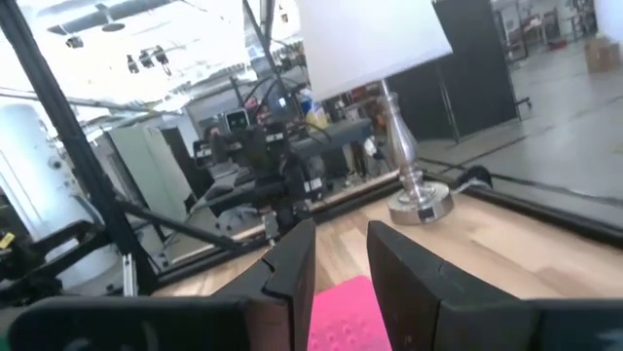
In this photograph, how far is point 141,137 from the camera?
4.061 m

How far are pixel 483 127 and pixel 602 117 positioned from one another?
45.16 inches

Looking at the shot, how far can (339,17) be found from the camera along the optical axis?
517 mm

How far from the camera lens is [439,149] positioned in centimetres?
417.6

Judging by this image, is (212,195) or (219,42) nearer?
(212,195)

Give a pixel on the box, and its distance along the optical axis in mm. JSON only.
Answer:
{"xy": [350, 312], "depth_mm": 334}

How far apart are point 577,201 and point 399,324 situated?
258.7 cm

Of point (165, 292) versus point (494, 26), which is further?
point (494, 26)

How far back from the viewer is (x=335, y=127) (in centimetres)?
145.8

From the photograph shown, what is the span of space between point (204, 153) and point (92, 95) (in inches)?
169.20

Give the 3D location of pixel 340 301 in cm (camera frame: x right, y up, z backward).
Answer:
(3.1, -14.0, -35.8)

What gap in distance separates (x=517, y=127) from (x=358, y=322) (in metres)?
4.395

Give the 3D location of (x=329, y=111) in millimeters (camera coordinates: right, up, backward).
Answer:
(88, 345, -1648)

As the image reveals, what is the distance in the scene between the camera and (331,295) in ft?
1.229

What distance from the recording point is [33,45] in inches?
24.17

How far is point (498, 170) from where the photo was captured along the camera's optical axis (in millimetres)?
2915

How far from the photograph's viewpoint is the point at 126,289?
2.232 ft
